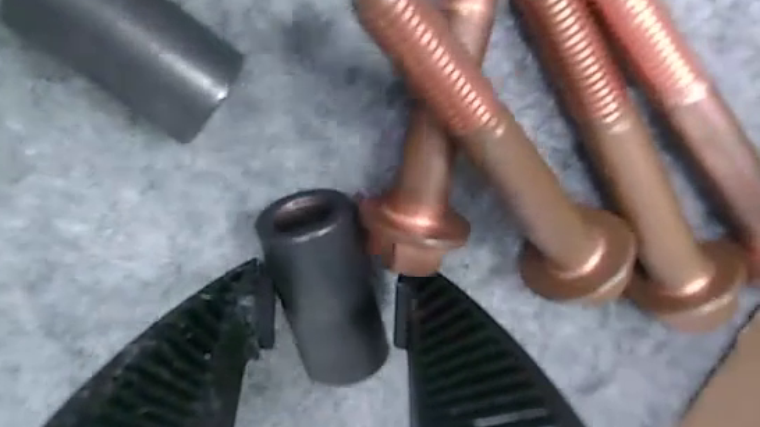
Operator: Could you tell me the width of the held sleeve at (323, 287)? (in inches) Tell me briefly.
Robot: Approximately 0.8 in.
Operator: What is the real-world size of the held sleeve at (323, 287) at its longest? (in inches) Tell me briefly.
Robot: I'd say 1.7 in.
